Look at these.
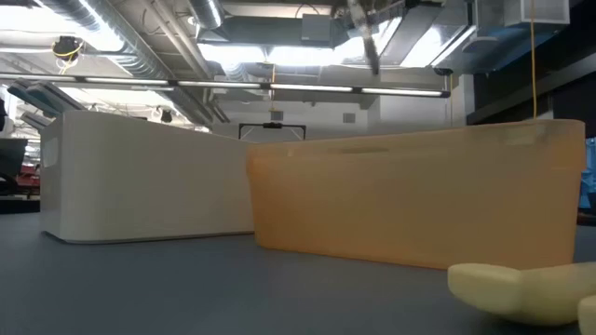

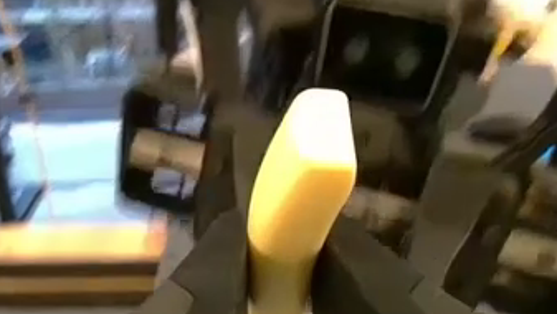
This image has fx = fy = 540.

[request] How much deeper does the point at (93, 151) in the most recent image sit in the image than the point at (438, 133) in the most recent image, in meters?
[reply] 2.688
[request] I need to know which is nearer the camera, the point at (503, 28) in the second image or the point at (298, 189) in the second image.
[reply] point at (298, 189) in the second image
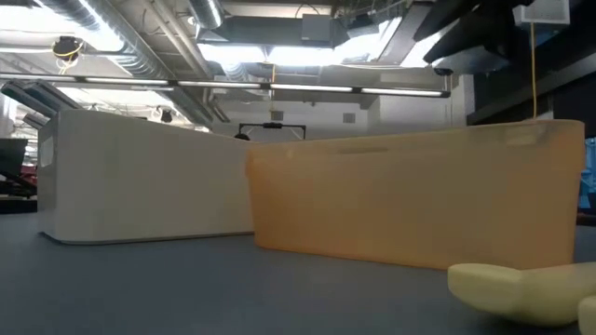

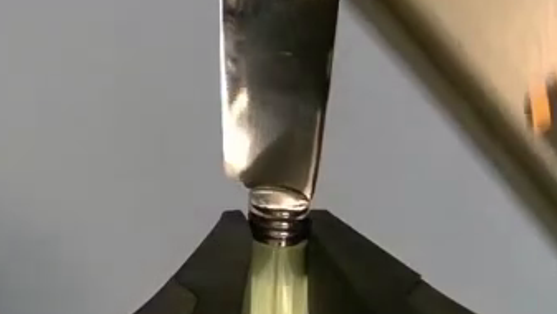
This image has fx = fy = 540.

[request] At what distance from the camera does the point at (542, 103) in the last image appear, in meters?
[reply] 0.219
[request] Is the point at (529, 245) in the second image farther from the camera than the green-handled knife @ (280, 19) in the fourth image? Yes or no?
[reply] Yes.
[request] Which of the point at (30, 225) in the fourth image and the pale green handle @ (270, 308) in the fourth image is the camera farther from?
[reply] point at (30, 225) in the fourth image
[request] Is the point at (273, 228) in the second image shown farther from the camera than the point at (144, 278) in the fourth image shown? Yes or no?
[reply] No.
